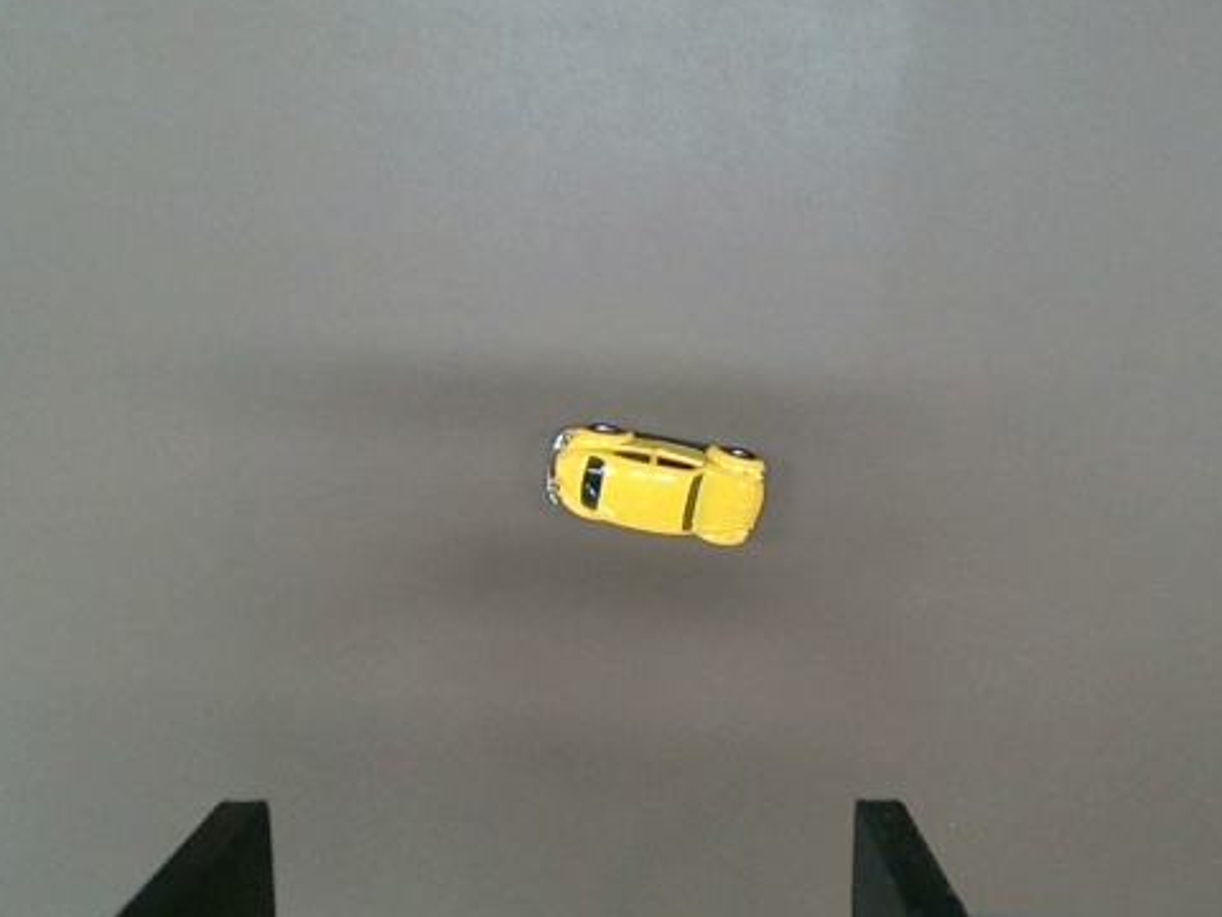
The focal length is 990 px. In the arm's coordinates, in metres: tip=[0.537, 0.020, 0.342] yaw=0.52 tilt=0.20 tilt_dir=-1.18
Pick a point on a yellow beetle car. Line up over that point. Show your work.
Yellow beetle car: at (658, 485)
Where the gripper would land: (625, 373)
Offset right in the image ≈ 0.015 m
Offset up in the image ≈ -0.046 m
Image right, in the arm's axes = (cos(yaw), sin(yaw)) = (cos(0.52), sin(0.52)) = (0.868, 0.497)
Image up, in the arm's axes = (-sin(yaw), cos(yaw)) = (-0.497, 0.868)
Move = offset right × image right + offset up × image up = 0.015 × (0.868, 0.497) + (-0.046) × (-0.497, 0.868) = (0.036, -0.032) m
New position = tip + move = (0.537, 0.020) + (0.036, -0.032) = (0.573, -0.012) m
Length of the move = √(0.036² + (-0.032)²) = 0.048 m
Lined up before the move (within 0.02 m)? 0.048 ≥ 0.02, so no
